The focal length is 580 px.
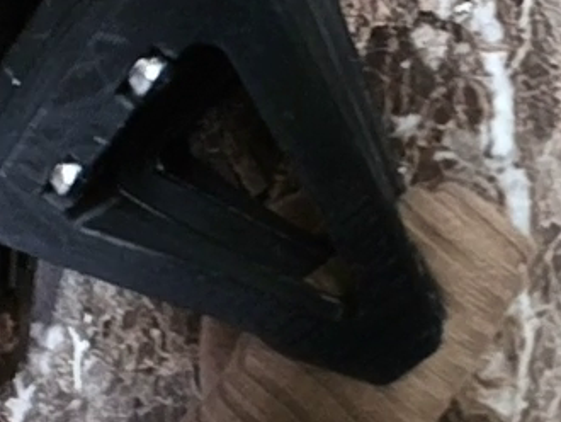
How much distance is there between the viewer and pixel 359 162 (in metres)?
0.08

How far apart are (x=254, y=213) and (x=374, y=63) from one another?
50mm

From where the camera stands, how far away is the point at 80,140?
7.9cm

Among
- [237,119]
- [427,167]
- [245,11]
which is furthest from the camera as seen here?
[237,119]

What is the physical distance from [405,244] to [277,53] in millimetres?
35

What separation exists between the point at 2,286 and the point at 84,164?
0.07m

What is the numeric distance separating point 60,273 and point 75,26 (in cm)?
11.5

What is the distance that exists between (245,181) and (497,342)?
7.1 centimetres

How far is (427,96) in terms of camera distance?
127 millimetres

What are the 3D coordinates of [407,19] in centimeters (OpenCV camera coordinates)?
(3.0, -4.5, 13.1)

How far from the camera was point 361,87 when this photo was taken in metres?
0.09

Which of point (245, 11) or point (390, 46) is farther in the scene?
point (390, 46)

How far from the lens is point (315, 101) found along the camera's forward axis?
0.249 ft

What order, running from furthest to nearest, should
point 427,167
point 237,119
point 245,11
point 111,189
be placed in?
point 237,119
point 427,167
point 111,189
point 245,11

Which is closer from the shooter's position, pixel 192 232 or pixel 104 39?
pixel 104 39

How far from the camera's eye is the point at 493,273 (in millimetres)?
96

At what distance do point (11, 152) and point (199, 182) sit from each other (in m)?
0.04

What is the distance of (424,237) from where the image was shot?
9.4 centimetres

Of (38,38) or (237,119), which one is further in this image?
(237,119)

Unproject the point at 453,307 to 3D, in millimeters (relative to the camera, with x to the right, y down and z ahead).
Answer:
(29, 16, 95)

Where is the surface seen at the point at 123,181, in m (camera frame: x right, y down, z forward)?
(-0.026, -0.005, 0.095)

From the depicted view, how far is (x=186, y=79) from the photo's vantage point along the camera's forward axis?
8.1cm

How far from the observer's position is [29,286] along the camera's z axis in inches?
5.86
